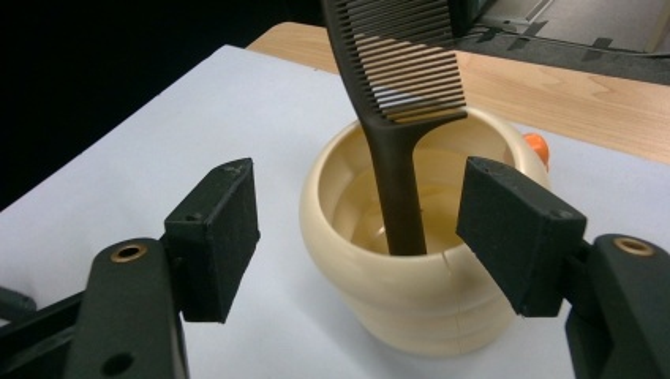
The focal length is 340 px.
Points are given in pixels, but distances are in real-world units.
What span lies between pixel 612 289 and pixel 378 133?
0.352 feet

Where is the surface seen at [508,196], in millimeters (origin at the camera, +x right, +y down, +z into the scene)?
(42, 2, 83)

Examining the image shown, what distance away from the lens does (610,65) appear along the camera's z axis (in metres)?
1.199

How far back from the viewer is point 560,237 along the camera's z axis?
0.072m

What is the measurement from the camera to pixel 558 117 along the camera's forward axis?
28.3cm

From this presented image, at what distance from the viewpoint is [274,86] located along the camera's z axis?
39.9cm

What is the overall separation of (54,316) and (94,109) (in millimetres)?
996

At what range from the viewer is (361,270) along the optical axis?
0.410 ft

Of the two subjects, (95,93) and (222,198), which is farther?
(95,93)

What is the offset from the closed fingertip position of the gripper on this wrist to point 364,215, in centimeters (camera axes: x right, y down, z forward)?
(0.9, 0.9, 9.3)

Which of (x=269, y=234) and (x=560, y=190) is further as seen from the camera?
(x=269, y=234)

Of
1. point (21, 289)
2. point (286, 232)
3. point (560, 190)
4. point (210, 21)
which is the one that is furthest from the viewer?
point (210, 21)

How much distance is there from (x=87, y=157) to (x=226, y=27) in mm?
828

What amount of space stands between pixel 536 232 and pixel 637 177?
0.203 metres

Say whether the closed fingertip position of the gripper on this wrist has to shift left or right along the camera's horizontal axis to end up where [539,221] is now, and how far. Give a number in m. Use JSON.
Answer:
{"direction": "right", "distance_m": 0.035}

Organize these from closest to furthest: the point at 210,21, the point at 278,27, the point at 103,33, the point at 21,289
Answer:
the point at 21,289, the point at 278,27, the point at 103,33, the point at 210,21

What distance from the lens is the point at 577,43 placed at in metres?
1.313

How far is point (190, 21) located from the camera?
3.261ft

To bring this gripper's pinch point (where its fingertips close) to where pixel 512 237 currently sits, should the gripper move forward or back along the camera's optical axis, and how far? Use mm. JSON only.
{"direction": "back", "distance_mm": 31}

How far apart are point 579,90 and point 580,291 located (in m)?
0.295

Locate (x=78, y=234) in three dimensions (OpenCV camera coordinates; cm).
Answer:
(-25.2, 4.5, 33.5)

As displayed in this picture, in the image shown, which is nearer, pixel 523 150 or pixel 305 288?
pixel 523 150

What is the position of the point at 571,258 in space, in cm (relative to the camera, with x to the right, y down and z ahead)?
(5.1, 1.5, 7.3)

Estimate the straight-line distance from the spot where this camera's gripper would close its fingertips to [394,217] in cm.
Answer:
5.7

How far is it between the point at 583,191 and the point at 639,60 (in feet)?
4.531

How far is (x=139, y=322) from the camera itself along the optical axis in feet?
0.175

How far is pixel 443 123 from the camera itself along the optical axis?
15.2cm
